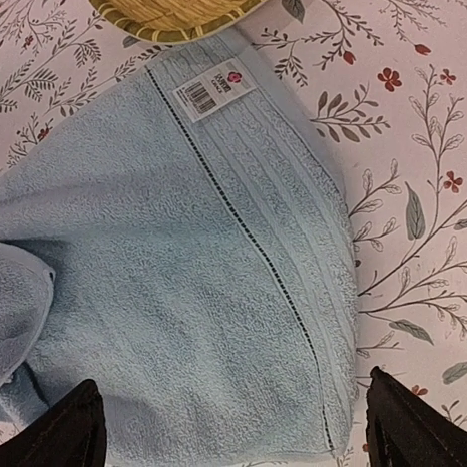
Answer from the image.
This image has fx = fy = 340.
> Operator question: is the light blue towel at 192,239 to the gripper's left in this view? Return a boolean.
true
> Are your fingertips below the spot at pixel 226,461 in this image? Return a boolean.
false
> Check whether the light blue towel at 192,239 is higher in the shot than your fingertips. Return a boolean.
true
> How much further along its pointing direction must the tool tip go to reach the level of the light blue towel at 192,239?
128 millimeters
